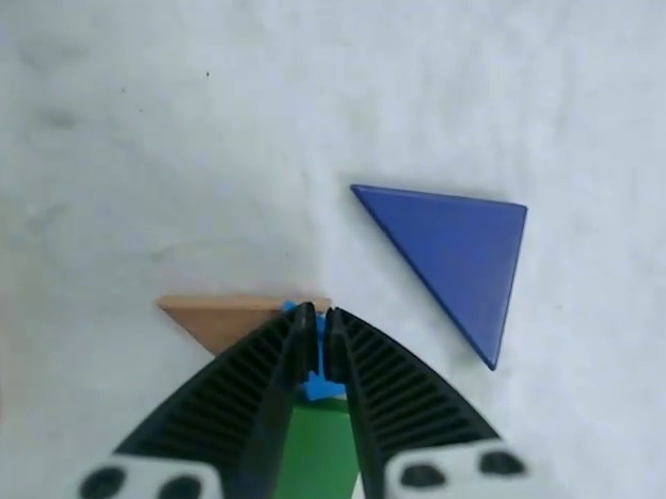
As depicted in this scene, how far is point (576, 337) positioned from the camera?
0.140 meters

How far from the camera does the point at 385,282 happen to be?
137 millimetres

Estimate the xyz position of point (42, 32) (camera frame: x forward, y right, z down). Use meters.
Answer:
(0.124, -0.074, -0.055)

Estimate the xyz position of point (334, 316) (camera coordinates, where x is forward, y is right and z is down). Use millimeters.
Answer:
(123, 0, 17)

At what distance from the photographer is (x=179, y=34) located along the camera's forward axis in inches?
4.88

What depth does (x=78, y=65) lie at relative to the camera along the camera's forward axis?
0.126m

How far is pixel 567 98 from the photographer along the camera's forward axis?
125 mm

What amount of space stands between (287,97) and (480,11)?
5.3cm

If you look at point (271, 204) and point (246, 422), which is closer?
point (246, 422)

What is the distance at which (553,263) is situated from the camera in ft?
0.443

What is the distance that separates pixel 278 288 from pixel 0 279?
0.258 ft

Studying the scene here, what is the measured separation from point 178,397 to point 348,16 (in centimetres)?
9.8

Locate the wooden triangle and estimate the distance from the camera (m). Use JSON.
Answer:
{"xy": [221, 317], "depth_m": 0.138}

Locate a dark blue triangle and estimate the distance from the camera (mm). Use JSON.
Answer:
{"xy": [456, 253], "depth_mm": 127}

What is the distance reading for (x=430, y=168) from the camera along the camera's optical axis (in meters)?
0.130

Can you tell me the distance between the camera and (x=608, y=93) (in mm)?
125

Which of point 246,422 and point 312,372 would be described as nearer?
point 246,422

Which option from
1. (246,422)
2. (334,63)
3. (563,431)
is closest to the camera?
(246,422)

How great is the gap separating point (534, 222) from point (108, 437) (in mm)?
142
